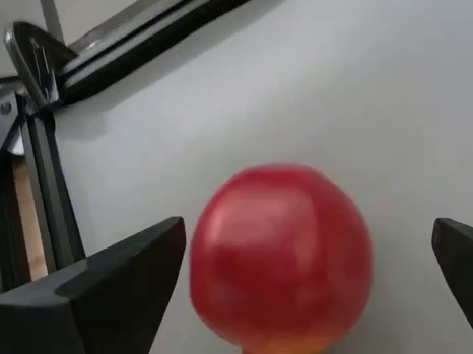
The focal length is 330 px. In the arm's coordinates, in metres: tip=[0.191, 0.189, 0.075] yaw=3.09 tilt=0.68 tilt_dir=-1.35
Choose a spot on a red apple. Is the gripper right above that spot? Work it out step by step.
Red apple: pixel (283, 257)
Spot straight below the gripper: (314, 234)
Error right in the picture ≈ -0.011 m
Error up in the picture ≈ -0.009 m
Picture right, in the arm's axes = (cos(yaw), sin(yaw)) = (cos(3.09), sin(3.09)) = (-0.999, 0.052)
Picture up, in the arm's axes = (-sin(yaw), cos(yaw)) = (-0.052, -0.999)
Move = error right × picture right + error up × picture up = -0.011 × (-0.999, 0.052) + (-0.009) × (-0.052, -0.999) = (0.011, 0.008) m
New position = tip + move = (0.191, 0.189) + (0.011, 0.008) = (0.202, 0.197) m
Distance to move = √(0.011² + 0.008²) = 0.014 m
Lined up (within 0.02 m)? 0.014 < 0.02, so yes
